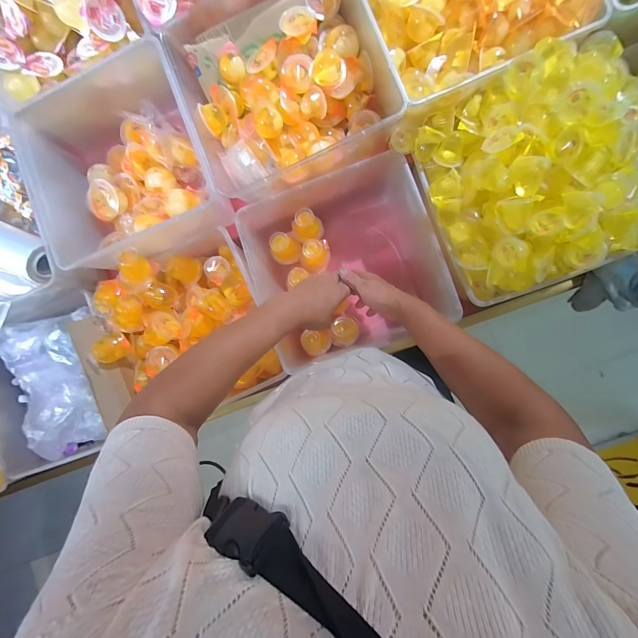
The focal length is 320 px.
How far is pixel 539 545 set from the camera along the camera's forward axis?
0.625 feet

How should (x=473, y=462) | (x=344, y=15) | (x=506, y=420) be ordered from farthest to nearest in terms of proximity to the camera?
(x=344, y=15) > (x=506, y=420) > (x=473, y=462)

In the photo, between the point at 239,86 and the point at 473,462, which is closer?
the point at 473,462

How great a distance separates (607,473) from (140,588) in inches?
14.39

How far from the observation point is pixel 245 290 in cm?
57.3

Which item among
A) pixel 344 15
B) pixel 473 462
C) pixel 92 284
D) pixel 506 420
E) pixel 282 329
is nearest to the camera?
pixel 473 462

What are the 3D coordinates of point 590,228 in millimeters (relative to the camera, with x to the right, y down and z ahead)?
(361, -120, 420)

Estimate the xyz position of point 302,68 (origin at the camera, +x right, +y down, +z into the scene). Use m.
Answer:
(-0.026, -0.407, 0.512)

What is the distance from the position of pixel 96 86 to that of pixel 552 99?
2.365 feet

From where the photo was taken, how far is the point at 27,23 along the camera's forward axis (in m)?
0.560

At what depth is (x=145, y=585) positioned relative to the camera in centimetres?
18.9

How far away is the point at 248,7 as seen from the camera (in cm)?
51.3

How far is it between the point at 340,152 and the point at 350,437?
441mm

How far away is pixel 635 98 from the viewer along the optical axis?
42.7cm

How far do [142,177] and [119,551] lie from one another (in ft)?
2.014

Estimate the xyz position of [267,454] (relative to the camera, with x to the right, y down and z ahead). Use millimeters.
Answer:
(-42, 111, 259)

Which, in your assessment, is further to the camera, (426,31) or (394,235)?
(394,235)

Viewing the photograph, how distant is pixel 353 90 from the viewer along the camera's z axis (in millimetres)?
535

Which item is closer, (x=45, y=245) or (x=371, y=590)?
(x=371, y=590)

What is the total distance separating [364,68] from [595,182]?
0.388 m

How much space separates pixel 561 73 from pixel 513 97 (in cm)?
5.4

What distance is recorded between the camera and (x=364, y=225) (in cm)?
65.7

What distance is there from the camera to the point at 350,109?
0.541 m
